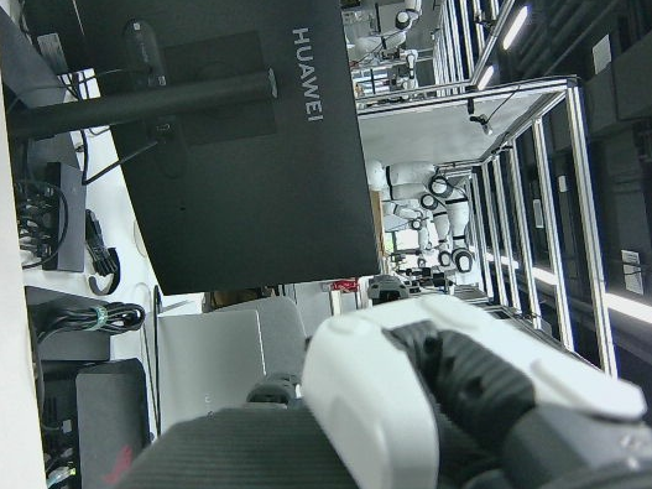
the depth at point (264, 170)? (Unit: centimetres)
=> 75.0 cm.
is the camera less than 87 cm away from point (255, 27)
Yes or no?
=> Yes.
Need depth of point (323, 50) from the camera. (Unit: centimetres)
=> 67.1 cm.
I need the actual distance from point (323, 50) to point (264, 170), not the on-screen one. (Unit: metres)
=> 0.172 m.
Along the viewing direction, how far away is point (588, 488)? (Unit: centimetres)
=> 7.0 cm.
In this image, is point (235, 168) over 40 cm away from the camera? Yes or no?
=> Yes.
